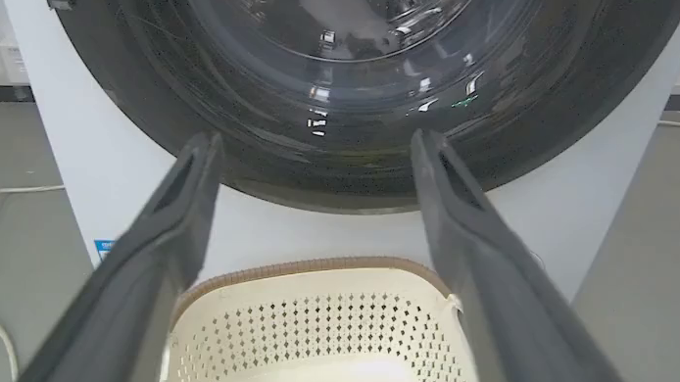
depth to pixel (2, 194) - 0.839m
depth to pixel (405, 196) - 0.457m
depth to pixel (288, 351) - 0.603m
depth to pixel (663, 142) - 0.998m
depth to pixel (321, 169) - 0.447m
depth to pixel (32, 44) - 0.400m
